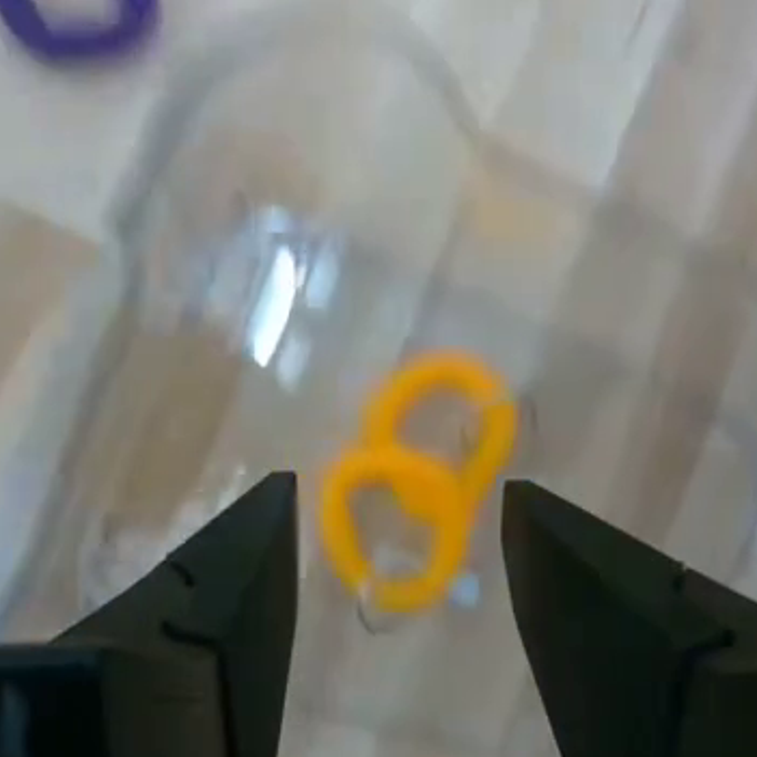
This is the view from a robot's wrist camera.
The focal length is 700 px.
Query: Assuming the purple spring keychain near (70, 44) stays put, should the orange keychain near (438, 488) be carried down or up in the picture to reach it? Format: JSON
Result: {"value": "up"}
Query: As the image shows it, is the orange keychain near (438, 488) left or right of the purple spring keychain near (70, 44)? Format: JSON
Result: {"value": "right"}
